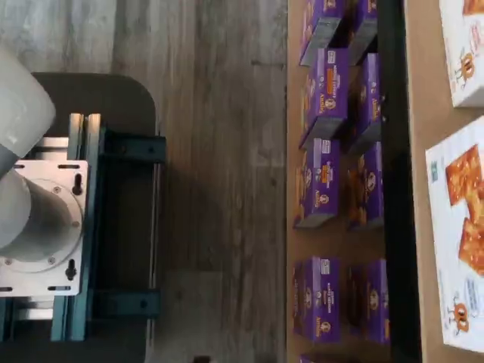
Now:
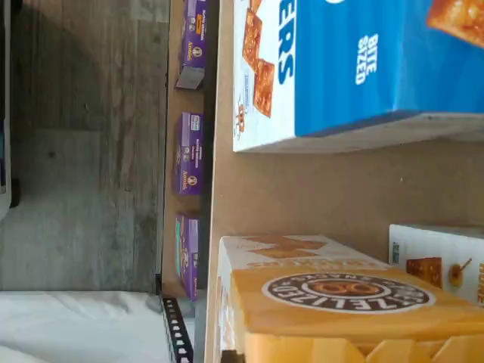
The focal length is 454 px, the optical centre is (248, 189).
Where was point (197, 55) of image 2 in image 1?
[324, 202]
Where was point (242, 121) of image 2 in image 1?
[463, 320]
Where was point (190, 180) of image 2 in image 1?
[323, 326]
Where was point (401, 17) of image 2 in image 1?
out of view
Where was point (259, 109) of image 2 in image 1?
out of view
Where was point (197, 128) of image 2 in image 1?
[327, 272]
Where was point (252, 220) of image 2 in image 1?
out of view
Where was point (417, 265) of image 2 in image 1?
out of view
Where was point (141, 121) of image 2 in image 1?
[260, 259]
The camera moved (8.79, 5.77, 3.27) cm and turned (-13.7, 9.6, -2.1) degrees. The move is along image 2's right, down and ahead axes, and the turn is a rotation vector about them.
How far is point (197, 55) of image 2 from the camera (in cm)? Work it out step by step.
Same point in image 1: (324, 202)
Lens distortion: small
Without the rotation = (324, 202) rotated by (13.7, -9.6, 2.1) degrees = (249, 94)
Shift in x = 249 − 197 = 52 px
Pixels from centre = 249 − 248 = 1 px
Depth = (focal length × move right − pixels from centre × move ahead) ÷ shift = (454 × 8.79 − 1 × 3.27) ÷ 52 = (3990.66 − 3.27) ÷ 52 = 3987.39 ÷ 52 = 76.7 cm
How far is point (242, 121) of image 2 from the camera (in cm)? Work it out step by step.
Same point in image 1: (463, 320)
Lens distortion: small
Without the rotation = (463, 320) rotated by (13.7, -9.6, 2.1) degrees = (367, 209)
Shift in x = 367 − 242 = 125 px
Pixels from centre = 367 − 248 = 119 px
Depth = (focal length × move right − pixels from centre × move ahead) ÷ shift = (454 × 8.79 − 119 × 3.27) ÷ 125 = (3990.66 − 389.13) ÷ 125 = 3601.53 ÷ 125 = 28.8 cm
